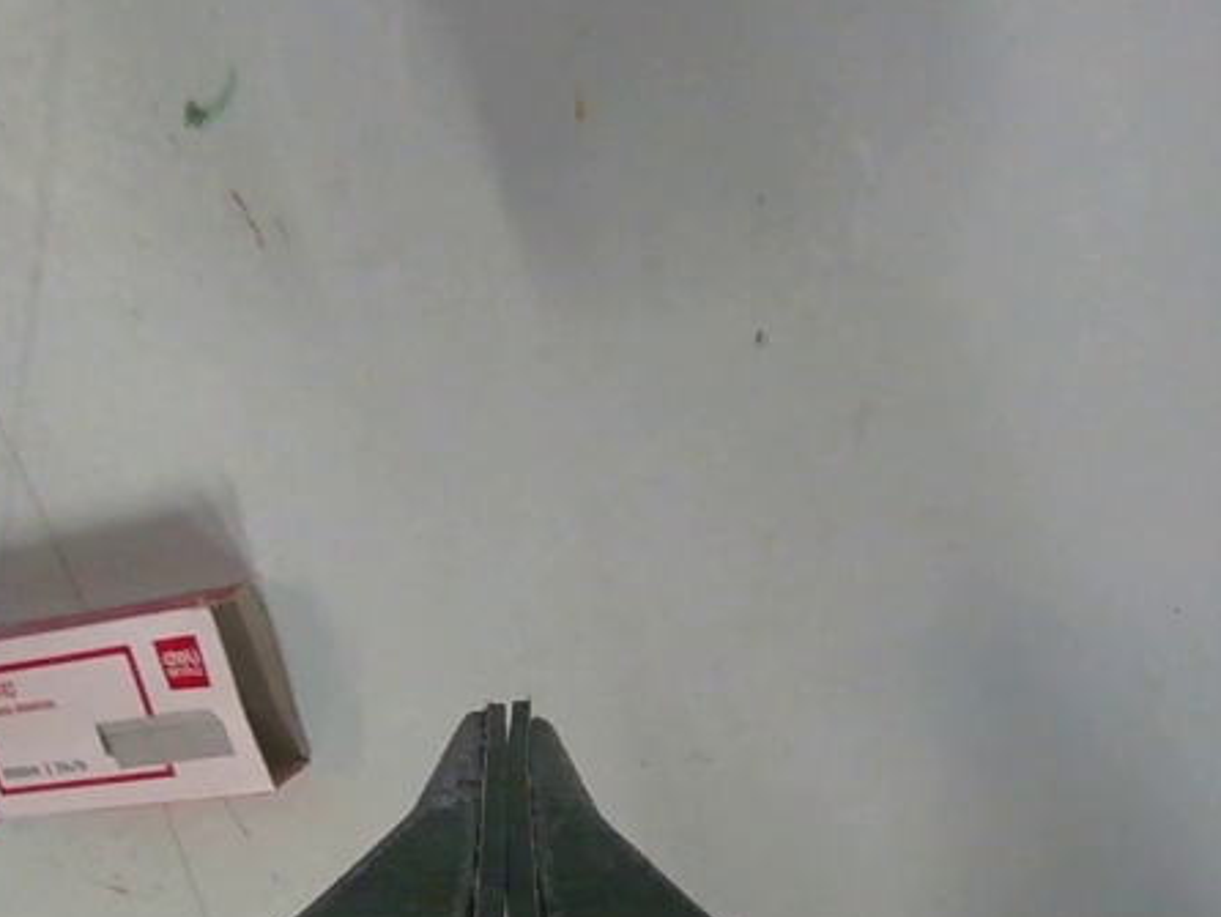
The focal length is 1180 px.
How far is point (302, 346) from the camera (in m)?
0.202
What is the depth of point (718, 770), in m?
0.204
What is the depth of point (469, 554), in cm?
20.5
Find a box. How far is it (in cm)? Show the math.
Position in the image: (127, 702)
Opposite edges: (102, 614), (136, 803)
Apparent size = √((136 − 102)² + (803 − 614)²) = 192 px
True size ≈ 3.8 cm
Distance from the camera = focal length × true size ÷ apparent size = 1180 × 3.8 ÷ 192 = 23.4 cm
